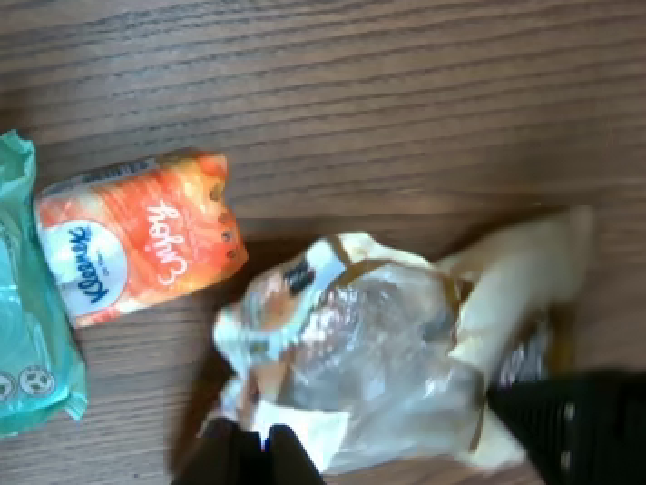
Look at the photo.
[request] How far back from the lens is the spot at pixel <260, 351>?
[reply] 232 mm
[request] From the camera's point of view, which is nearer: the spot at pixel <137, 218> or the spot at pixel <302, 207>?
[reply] the spot at pixel <137, 218>
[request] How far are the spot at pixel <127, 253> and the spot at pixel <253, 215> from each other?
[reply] 64 mm
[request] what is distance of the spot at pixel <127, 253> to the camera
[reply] 216 mm
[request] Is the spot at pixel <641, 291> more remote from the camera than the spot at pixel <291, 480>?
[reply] yes
